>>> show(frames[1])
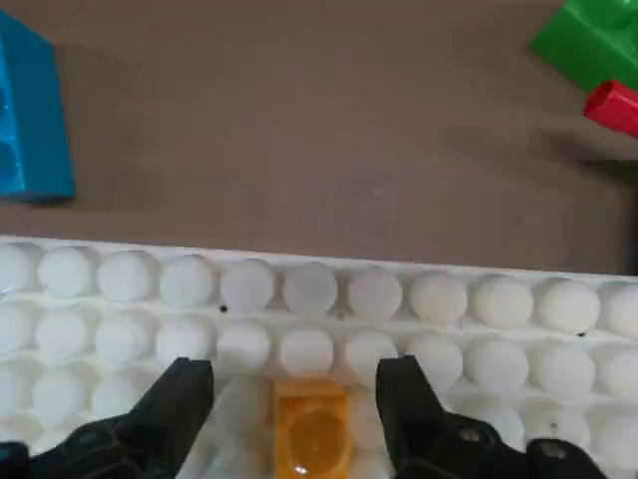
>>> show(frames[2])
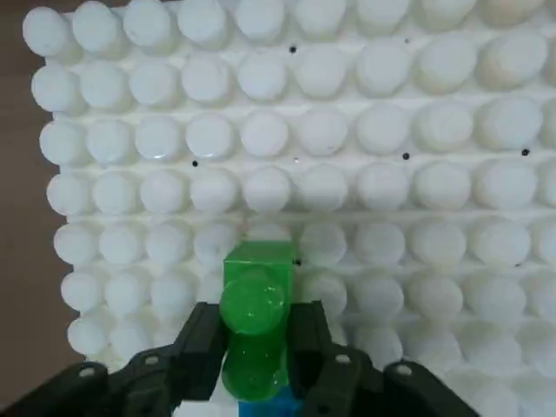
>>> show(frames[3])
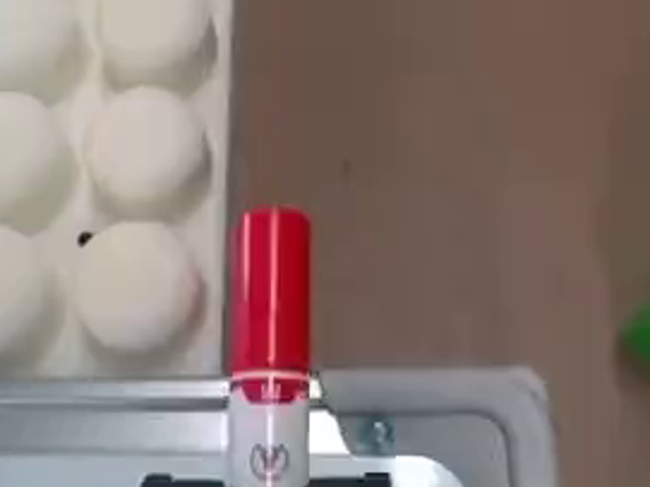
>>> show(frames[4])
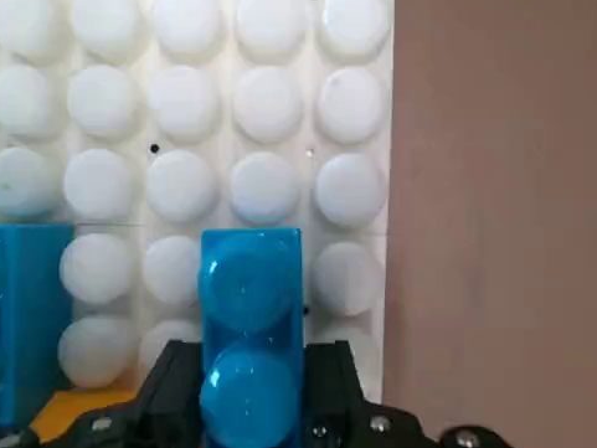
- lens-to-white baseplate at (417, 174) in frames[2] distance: 7 in
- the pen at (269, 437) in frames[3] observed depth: 5 in
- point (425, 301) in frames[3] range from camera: 9 in
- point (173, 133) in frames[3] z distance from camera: 8 in
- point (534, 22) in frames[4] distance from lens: 8 in
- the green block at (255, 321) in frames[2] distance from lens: 5 in
